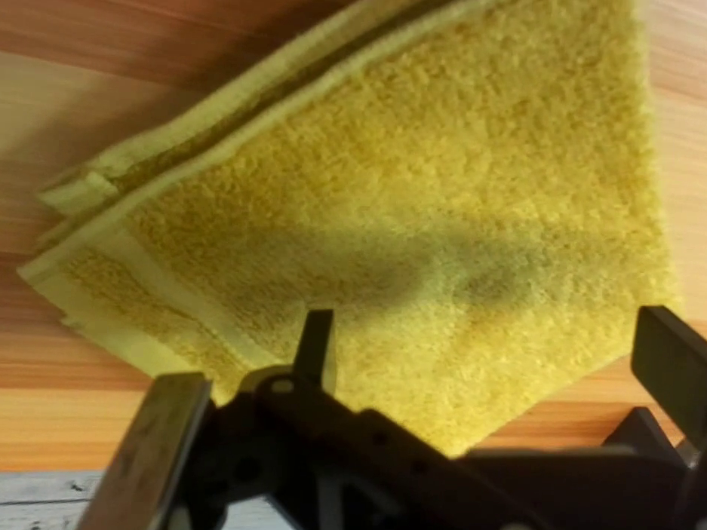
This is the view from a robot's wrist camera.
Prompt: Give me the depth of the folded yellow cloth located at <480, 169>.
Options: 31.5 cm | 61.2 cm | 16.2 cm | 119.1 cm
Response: 16.2 cm

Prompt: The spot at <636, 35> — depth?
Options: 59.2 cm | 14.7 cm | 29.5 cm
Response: 14.7 cm

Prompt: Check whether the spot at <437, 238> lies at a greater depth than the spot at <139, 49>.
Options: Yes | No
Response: Yes

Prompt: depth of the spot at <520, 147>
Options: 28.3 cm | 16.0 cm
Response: 16.0 cm

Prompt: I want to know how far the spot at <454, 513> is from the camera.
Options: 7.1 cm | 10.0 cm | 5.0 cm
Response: 7.1 cm

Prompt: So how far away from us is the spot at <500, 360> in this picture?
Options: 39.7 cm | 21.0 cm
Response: 21.0 cm

